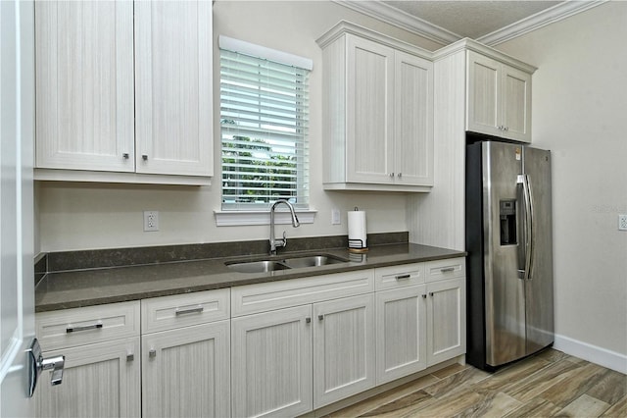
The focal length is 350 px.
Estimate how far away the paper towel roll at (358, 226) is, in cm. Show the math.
Endpoints: (356, 208), (357, 249)
True size ≈ 31.1 cm
Size in the image = √((357 − 356)² + (249 − 208)²) = 41 px
Depth = focal length × true size / size in the image = 350 × 31.1 / 41 = 265.5 cm
